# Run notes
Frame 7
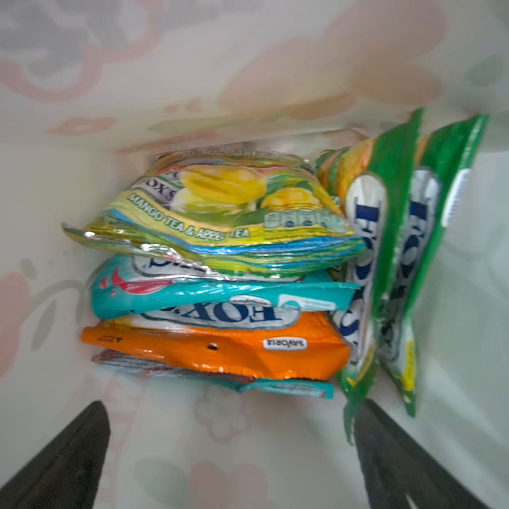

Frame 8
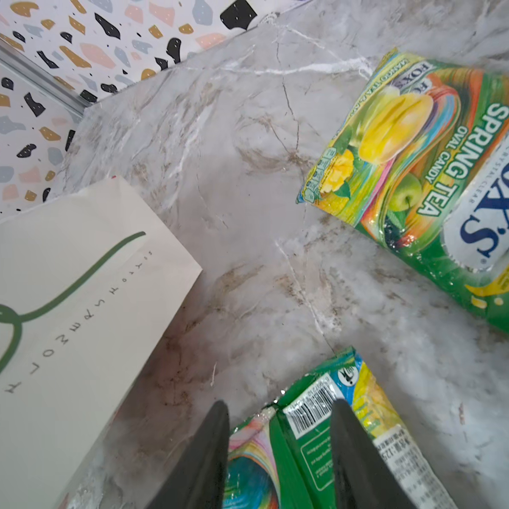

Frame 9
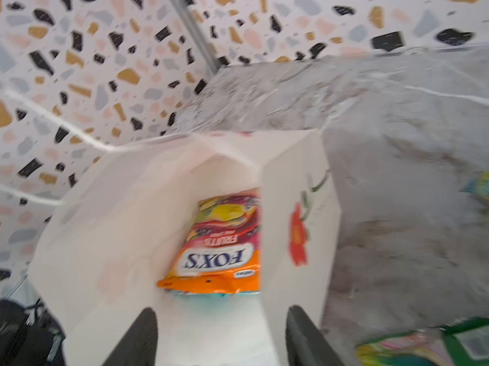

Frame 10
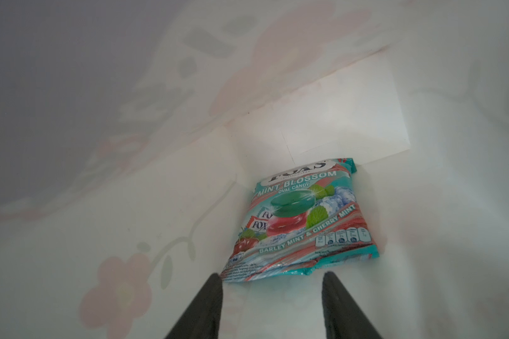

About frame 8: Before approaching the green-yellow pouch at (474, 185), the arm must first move 11 cm to the right and 5 cm up.
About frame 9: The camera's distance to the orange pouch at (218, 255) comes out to 30 cm.
